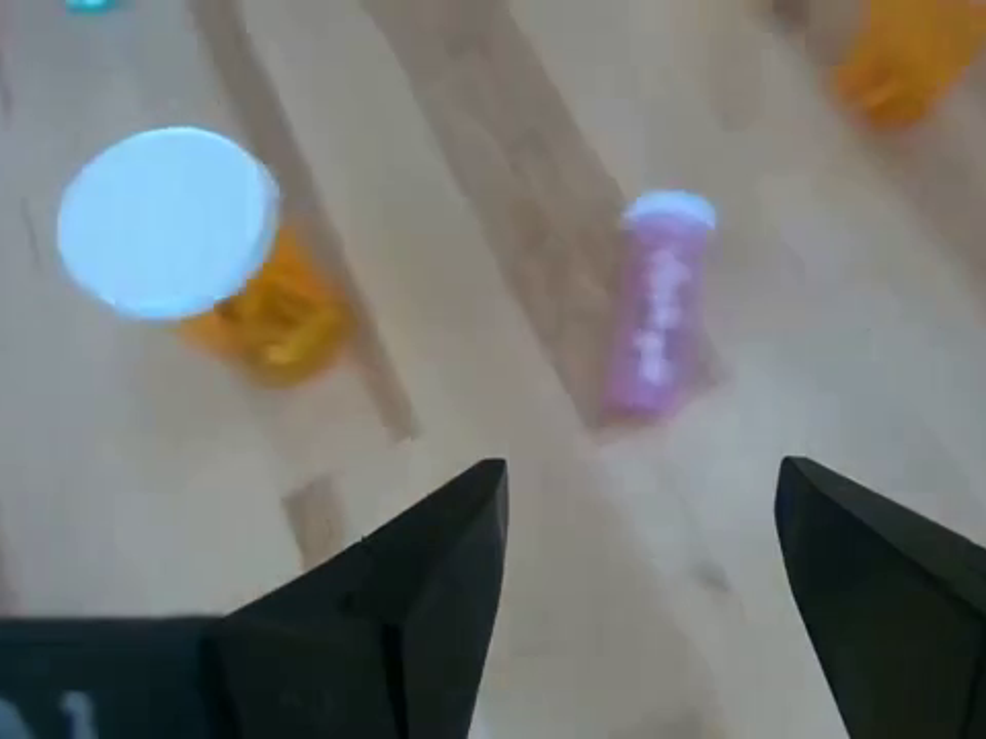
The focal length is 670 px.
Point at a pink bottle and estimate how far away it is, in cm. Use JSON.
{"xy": [656, 308], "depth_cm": 21.0}
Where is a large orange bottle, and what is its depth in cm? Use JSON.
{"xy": [229, 269], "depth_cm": 13.6}
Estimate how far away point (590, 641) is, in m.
0.177
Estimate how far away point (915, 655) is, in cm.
6.8
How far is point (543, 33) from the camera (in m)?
0.244
